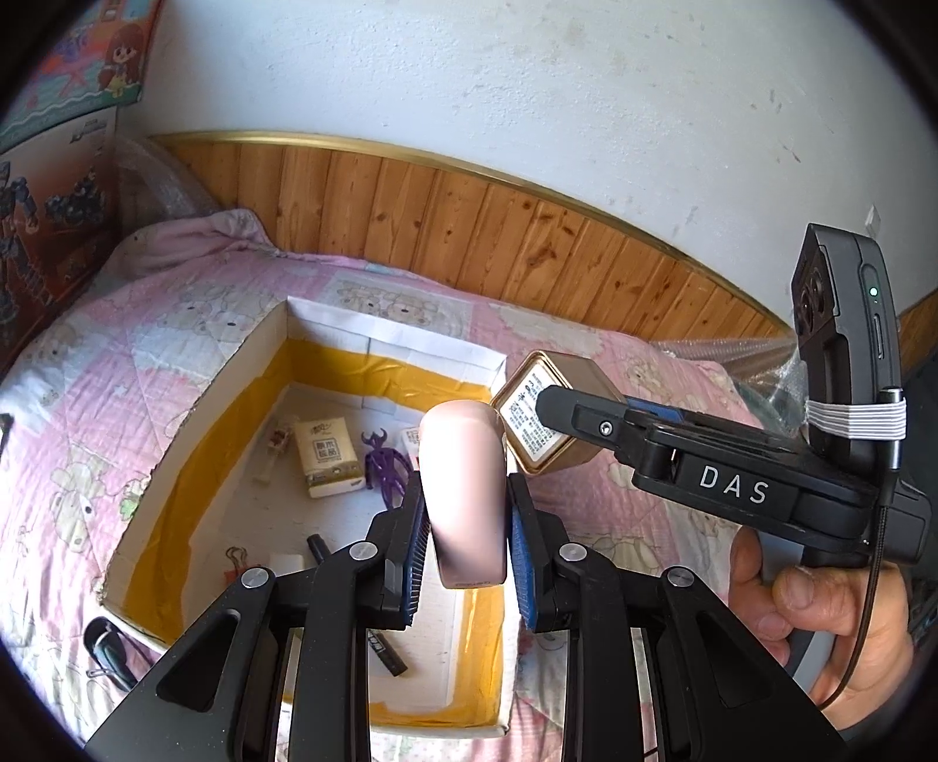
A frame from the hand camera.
[INFO] the open cardboard box at x=387, y=343 camera range: 33.5 centimeters
[INFO] the open cardboard box at x=387, y=343 → the tissue pack at x=326, y=455 length: 11.9 centimeters
[INFO] camera-nearest of the gold tin at x=530, y=421 and the pink rounded case at x=464, y=481: The pink rounded case
[INFO] range to the binder clip at x=235, y=557: 23.5 centimeters
